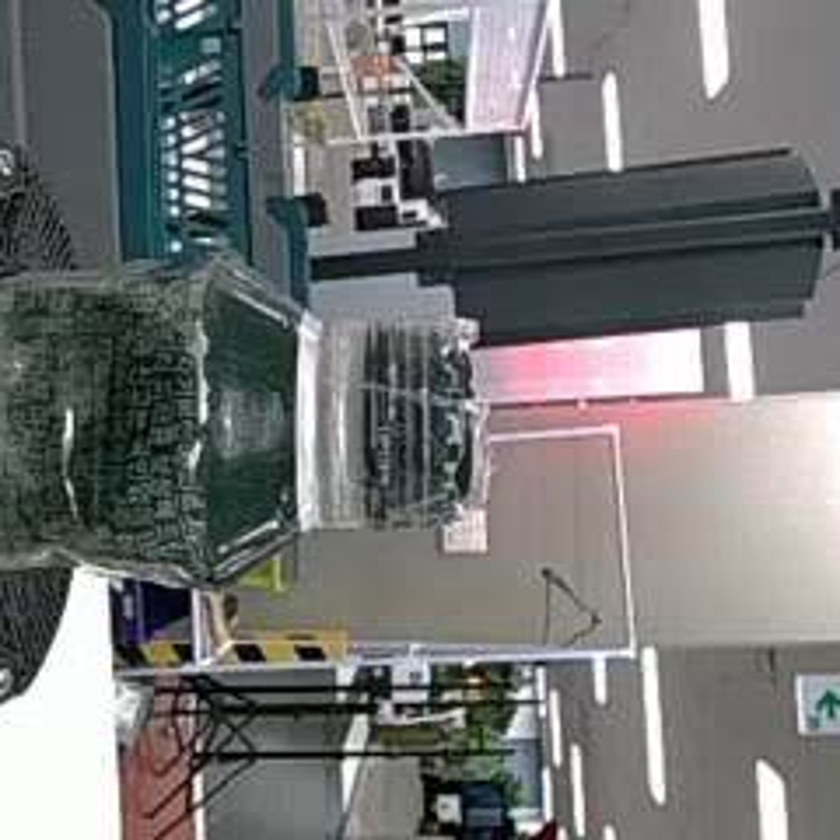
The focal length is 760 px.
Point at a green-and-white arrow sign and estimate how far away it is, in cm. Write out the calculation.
Pixel: (831, 708)
Endpoints: (831, 673), (831, 736)
Span in the image = 736 - 673 = 63 px
Actual span: about 23.6 cm
Depth = focal length * actual span / span in the image = 760 * 23.6 / 63 = 284.7 cm
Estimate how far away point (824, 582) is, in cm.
204.5
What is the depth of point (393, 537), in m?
2.23
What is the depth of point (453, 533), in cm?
220.6
